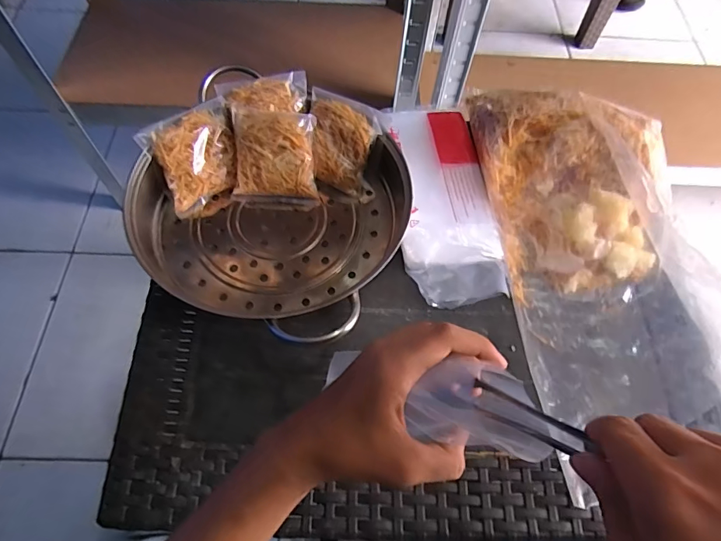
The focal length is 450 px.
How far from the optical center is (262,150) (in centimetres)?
45.8

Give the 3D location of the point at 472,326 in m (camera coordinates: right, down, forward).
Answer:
(0.108, 0.054, 0.434)

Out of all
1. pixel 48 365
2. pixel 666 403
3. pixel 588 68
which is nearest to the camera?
pixel 666 403

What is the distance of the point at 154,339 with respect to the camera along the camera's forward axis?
1.369ft

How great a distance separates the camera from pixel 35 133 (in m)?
1.13

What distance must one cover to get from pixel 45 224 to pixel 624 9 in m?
1.78

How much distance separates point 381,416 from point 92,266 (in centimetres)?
85.3

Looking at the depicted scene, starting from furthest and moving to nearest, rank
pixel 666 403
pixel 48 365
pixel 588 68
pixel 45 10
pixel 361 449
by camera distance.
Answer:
pixel 45 10
pixel 588 68
pixel 48 365
pixel 666 403
pixel 361 449

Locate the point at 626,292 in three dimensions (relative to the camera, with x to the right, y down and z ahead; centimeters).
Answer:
(26.2, 2.2, 44.4)

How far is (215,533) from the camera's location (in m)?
0.26

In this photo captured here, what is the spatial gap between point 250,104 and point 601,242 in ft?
1.26

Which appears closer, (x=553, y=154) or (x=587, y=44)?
(x=553, y=154)

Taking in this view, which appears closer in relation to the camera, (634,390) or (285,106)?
(634,390)

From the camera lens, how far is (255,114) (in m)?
0.46

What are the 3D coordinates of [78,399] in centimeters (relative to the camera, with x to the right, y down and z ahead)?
(-52.8, 24.1, 84.3)

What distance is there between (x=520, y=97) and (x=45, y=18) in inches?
57.37

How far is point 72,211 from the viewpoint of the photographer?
3.165 ft

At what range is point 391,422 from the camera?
27.0cm

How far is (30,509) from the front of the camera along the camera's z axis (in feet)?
2.49

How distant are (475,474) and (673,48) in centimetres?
160.0

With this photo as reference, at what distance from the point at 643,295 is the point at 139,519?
48.8cm

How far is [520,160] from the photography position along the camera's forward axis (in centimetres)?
47.7

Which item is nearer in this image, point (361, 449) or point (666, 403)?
point (361, 449)
